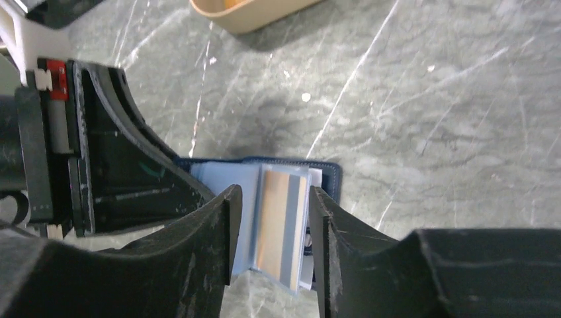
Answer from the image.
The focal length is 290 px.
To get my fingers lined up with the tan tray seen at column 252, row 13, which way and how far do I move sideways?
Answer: left: 2.3 cm
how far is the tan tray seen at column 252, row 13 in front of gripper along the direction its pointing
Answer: roughly 16.6 cm
